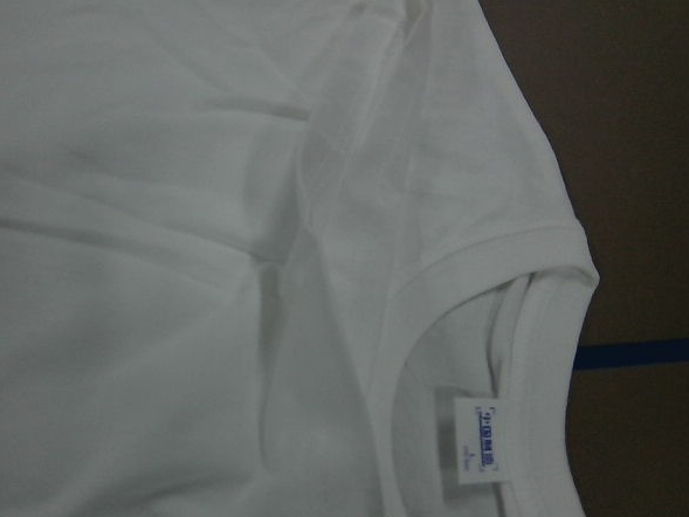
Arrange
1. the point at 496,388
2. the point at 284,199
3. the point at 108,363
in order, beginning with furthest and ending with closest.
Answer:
1. the point at 284,199
2. the point at 496,388
3. the point at 108,363

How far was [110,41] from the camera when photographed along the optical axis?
0.249 meters

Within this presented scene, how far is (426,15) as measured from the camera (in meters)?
0.283

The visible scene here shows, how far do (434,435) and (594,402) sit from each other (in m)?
0.072

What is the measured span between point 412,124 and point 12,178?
17.4cm

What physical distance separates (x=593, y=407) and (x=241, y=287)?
0.496 feet

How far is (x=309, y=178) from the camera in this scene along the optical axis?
23.9cm

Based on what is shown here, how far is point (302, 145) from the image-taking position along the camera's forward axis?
24.4 centimetres

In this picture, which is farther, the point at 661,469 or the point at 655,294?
the point at 655,294

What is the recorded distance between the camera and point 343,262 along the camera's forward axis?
22.5cm

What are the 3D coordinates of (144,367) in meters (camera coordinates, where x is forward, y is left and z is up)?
(0.194, 0.072, -0.039)

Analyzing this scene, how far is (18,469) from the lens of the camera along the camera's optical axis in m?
0.177

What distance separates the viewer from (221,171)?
0.764ft

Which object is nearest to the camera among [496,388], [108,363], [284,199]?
[108,363]

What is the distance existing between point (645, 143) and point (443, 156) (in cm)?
10.8

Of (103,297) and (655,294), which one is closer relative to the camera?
(103,297)

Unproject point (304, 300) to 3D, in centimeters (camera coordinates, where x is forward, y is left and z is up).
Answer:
(21.5, 1.6, -1.7)

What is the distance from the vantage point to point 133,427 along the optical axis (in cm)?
18.6

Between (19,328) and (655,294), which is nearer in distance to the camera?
(19,328)

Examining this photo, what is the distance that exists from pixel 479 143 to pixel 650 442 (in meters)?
0.148

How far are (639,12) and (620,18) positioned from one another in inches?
0.57

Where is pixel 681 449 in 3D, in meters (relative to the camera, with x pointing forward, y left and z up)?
(0.221, -0.138, -0.078)

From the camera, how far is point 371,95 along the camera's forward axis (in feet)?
0.851
